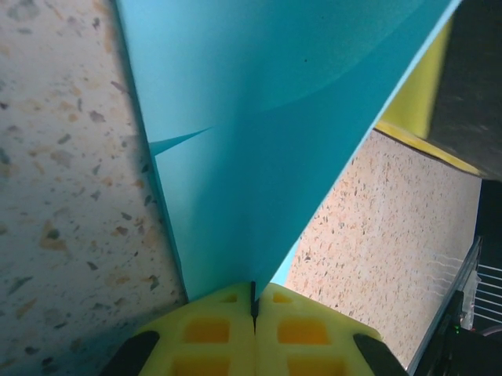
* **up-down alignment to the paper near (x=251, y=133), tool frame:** up: 0.048 m
